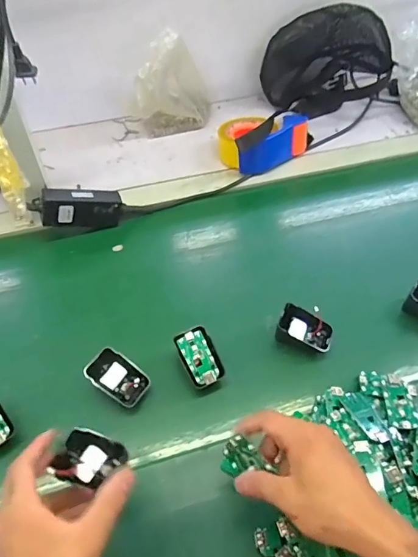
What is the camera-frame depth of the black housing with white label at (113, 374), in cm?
50.3
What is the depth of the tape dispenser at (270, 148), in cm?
77.6
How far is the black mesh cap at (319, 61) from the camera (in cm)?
85.2
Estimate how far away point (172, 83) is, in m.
0.76
